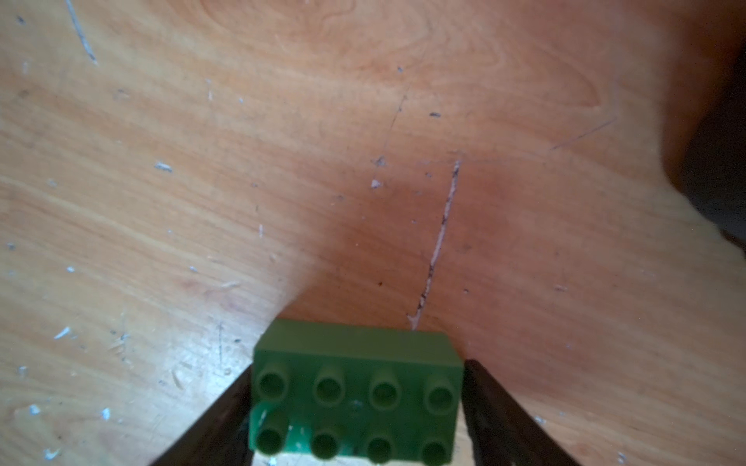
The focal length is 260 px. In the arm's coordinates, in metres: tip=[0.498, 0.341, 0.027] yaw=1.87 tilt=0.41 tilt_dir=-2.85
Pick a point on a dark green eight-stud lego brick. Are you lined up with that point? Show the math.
Dark green eight-stud lego brick: at (358, 387)
Where the gripper would land: (367, 377)
Gap right in the image ~ -0.003 m
Gap up in the image ~ 0.008 m (measured parallel to the ground, though from here the point appears below the landing spot)
Image right, in the arm's axes = (cos(yaw), sin(yaw)) = (cos(1.87), sin(1.87)) = (-0.295, 0.956)
Image up, in the arm's axes = (-sin(yaw), cos(yaw)) = (-0.956, -0.295)
Move = gap right * image right + gap up * image up = -0.003 * (-0.295, 0.956) + 0.008 * (-0.956, -0.295) = (-0.007, -0.005) m
New position = tip + move = (0.498, 0.341) + (-0.007, -0.005) = (0.491, 0.336) m
Distance to move = sqrt((-0.007)**2 + (-0.005)**2) = 0.009 m
Lined up (within 0.02 m)? 0.009 < 0.02, so yes
